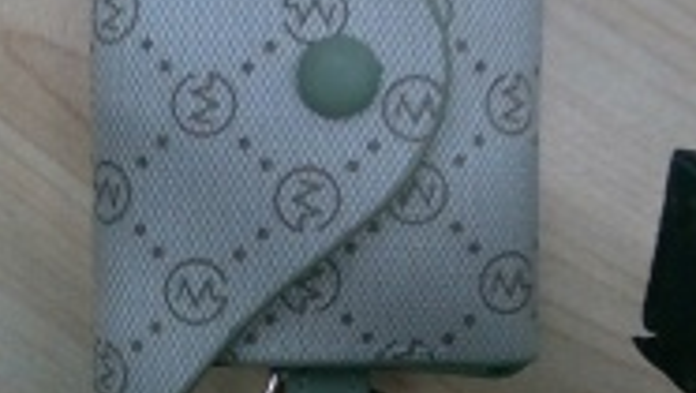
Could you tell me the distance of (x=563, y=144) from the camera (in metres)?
0.136

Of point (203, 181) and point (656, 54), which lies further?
point (656, 54)

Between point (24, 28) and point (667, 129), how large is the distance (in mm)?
105

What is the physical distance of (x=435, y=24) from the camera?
10.4cm

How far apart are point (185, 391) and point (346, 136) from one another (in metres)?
0.039

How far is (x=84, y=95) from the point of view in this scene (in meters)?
0.125

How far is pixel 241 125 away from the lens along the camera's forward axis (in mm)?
104

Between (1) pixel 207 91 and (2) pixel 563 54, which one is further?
(2) pixel 563 54

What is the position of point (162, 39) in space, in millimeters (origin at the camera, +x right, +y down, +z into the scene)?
(-24, -20, 102)

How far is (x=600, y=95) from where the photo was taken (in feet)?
0.446

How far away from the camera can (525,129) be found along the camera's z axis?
0.377ft

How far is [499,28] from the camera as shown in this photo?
0.112 m

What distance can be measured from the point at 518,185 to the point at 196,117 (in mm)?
45

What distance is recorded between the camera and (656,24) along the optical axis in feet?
0.446

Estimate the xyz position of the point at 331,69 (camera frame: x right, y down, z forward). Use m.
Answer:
(-0.002, -0.016, 0.103)

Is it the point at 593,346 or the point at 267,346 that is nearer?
the point at 267,346
